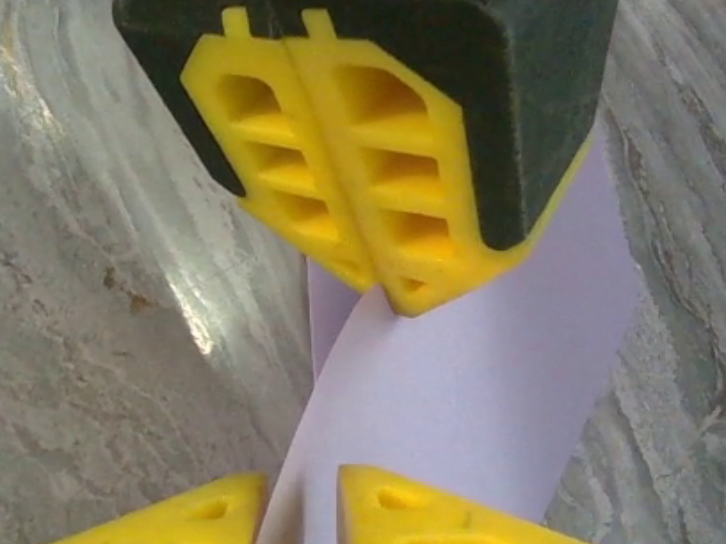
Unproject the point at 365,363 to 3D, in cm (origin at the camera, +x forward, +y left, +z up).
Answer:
(11.7, 0.0, -1.5)

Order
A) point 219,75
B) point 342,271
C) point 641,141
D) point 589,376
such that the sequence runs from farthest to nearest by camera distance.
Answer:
point 641,141 → point 589,376 → point 342,271 → point 219,75

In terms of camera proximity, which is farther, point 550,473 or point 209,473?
point 550,473

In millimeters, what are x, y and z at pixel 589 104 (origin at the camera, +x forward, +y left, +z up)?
(101, -32, 24)

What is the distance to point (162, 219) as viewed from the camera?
153 mm

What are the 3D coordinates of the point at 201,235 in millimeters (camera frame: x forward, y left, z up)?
(157, 37, 8)

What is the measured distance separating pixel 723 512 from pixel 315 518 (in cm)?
19.5

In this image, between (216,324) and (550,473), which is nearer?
(216,324)

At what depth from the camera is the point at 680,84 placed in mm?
382

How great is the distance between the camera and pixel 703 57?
1.384 ft

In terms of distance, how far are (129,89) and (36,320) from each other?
63 millimetres

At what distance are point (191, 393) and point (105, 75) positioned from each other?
7.7 cm

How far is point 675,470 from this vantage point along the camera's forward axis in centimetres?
23.9

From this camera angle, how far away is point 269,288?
16.4 cm

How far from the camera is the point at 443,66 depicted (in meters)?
0.069

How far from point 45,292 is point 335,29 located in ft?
0.292

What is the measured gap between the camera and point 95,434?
127 mm

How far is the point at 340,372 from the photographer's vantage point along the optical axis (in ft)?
0.363

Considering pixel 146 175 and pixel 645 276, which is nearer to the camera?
pixel 146 175

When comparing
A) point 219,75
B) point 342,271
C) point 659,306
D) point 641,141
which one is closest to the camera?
point 219,75

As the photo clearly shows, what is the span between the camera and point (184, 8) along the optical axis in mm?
78

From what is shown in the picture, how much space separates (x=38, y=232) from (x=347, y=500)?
0.290 feet

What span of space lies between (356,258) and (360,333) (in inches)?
0.53
